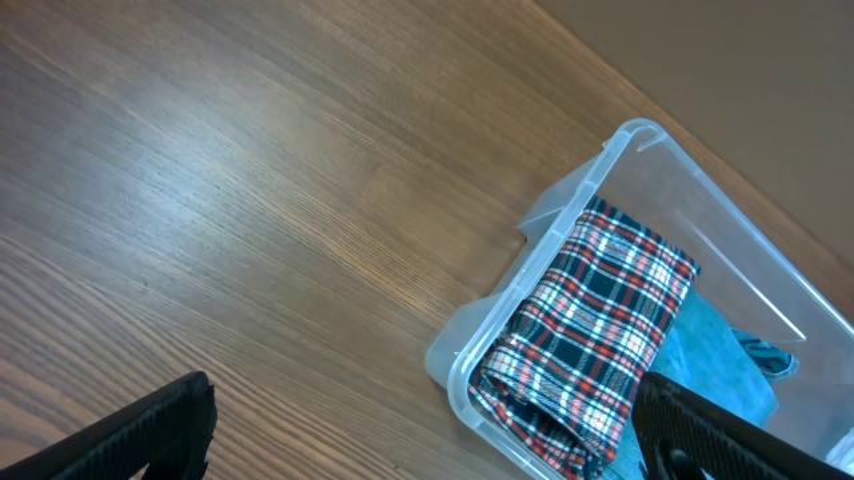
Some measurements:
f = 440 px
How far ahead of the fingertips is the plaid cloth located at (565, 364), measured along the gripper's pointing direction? 0.210 m
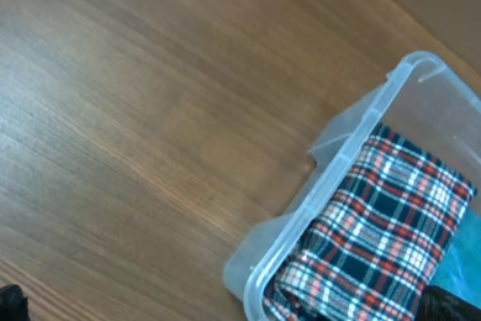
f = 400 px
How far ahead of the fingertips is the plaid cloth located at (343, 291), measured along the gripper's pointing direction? 0.202 m
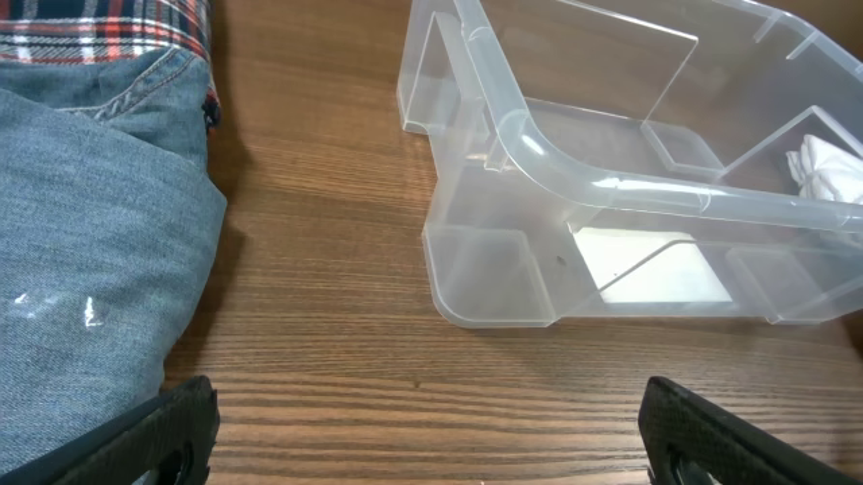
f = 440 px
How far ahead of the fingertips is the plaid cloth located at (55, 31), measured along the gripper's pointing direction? 0.182 m
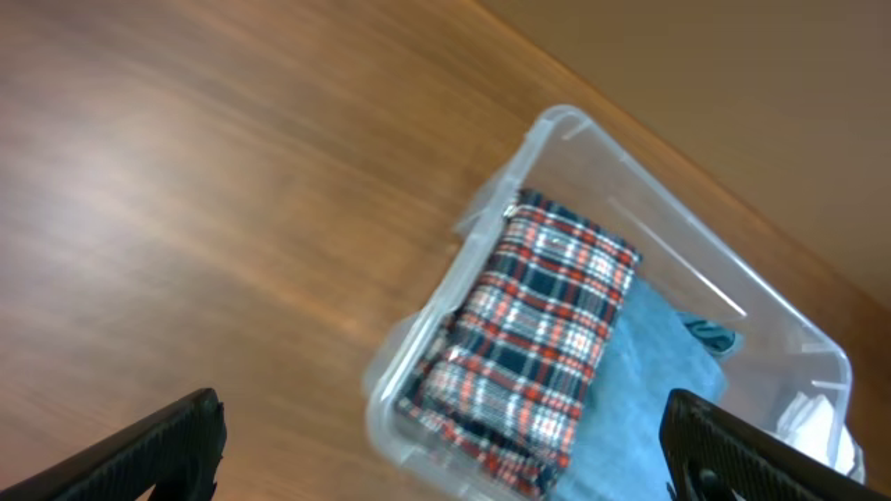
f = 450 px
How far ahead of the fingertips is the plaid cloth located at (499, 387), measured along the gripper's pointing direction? 0.199 m
